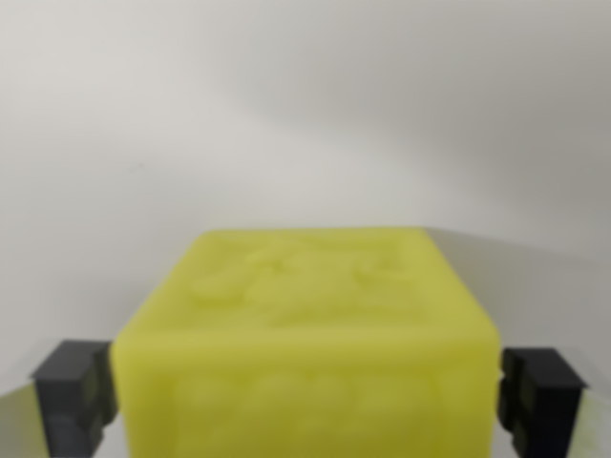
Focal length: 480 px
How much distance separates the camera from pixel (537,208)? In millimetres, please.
The camera is 115 mm from pixel (537,208).
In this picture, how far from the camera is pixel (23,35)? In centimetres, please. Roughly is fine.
It's about 11 cm away.
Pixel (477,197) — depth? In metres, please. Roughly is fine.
It's roughly 0.11 m from the lens.
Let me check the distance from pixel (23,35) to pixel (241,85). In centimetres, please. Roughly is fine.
~5 cm
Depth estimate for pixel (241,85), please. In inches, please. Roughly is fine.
That's 4 in.
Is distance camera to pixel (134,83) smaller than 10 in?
yes
